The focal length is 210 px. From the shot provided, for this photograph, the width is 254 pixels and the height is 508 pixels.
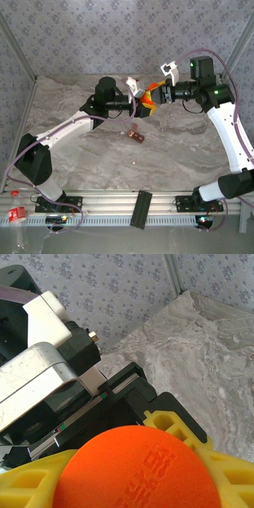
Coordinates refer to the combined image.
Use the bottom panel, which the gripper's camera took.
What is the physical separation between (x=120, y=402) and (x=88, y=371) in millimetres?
31

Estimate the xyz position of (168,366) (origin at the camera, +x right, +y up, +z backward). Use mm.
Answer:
(126, 44, -623)

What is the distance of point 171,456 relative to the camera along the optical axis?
0.066 m

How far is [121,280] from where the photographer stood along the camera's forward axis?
0.750 metres

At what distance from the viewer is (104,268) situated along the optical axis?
27.61 inches

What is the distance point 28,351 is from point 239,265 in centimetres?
65.8

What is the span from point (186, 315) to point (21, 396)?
2.416ft

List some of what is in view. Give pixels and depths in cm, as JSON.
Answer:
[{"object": "round cap", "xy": [137, 471], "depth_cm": 6.4}]

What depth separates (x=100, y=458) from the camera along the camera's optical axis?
0.219ft

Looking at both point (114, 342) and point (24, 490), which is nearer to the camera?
point (24, 490)

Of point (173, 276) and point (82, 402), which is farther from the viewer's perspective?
point (173, 276)

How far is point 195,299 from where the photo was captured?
0.758 metres

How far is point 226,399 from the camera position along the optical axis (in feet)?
1.579

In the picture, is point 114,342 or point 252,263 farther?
point 114,342

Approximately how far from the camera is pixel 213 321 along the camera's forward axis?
65.3 centimetres

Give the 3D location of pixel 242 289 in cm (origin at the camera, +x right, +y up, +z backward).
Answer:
(34.3, 27.1, -59.7)

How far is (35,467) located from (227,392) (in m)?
0.501

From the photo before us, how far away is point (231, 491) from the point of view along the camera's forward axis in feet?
0.194
